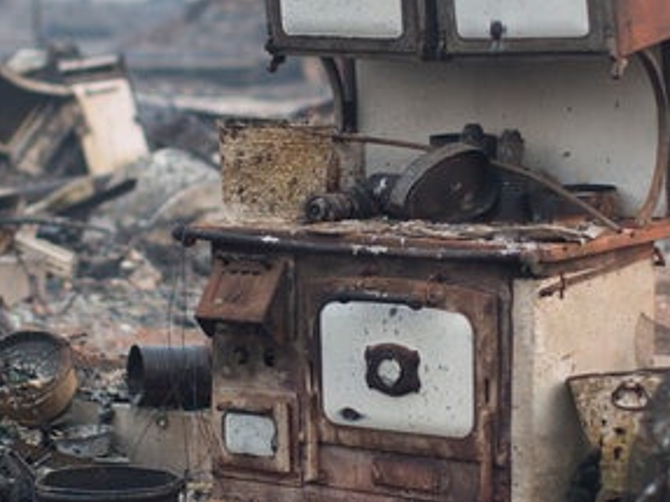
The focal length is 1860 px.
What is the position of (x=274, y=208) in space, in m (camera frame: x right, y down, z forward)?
(-0.23, -0.16, 6.97)

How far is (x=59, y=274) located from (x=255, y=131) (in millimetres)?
5408

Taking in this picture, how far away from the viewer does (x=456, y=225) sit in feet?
21.9

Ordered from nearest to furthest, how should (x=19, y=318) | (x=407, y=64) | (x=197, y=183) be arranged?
(x=407, y=64)
(x=19, y=318)
(x=197, y=183)

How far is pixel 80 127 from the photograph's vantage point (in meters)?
15.1

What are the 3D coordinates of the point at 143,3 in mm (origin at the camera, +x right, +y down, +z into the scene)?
(-4516, -5839, 43840)

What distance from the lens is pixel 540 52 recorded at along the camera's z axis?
261 inches

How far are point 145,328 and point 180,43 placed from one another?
19725 mm

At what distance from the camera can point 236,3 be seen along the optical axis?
31.0 m

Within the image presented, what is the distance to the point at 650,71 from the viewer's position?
22.9 feet

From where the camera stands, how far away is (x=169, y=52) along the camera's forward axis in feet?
98.4

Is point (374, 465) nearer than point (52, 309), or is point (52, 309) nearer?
point (374, 465)

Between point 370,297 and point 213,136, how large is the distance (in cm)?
951

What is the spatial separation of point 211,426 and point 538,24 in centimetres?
191

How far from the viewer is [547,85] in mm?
7430

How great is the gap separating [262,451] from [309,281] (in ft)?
2.15

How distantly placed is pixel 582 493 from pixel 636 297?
139cm

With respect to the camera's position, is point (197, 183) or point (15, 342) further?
point (197, 183)

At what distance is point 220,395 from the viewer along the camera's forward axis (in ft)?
22.1

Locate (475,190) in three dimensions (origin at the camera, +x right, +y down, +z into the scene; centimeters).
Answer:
(53, -23, 709)

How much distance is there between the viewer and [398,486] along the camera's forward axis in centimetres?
641

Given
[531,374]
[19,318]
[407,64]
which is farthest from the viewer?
[19,318]
